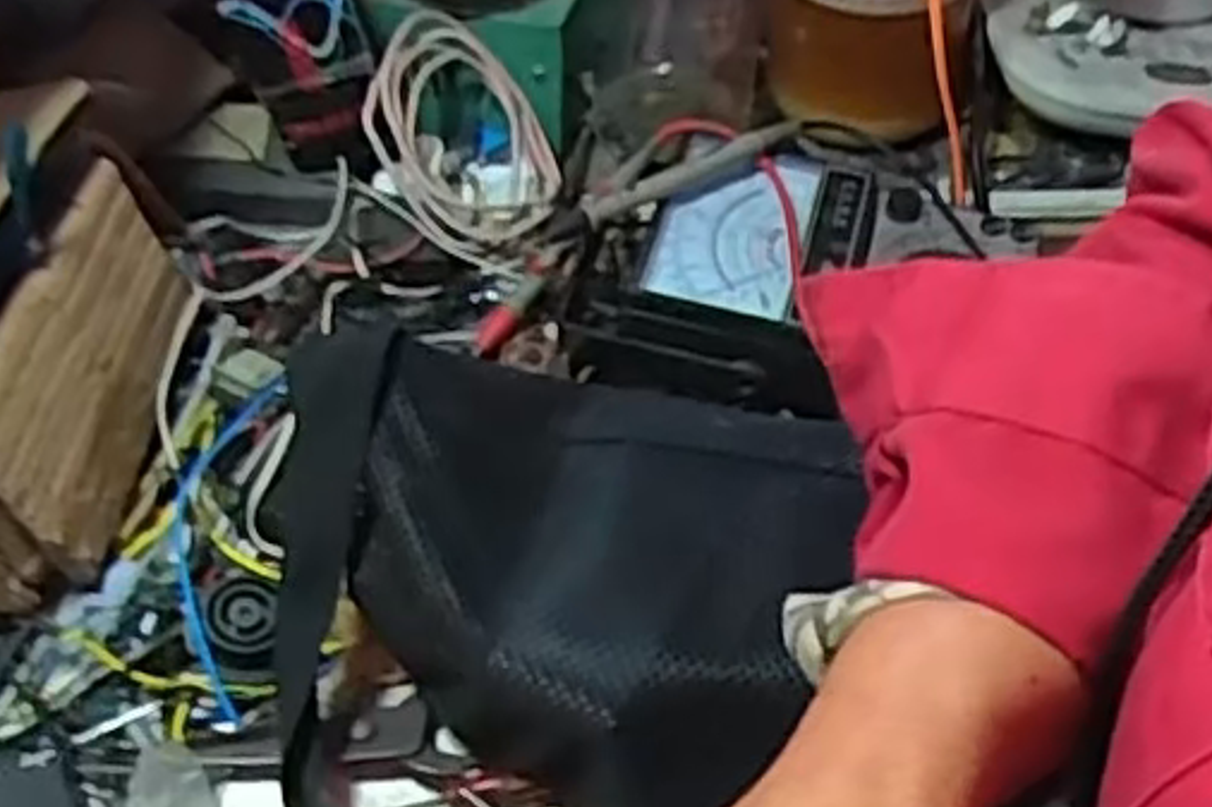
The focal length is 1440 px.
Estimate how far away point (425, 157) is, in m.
0.61
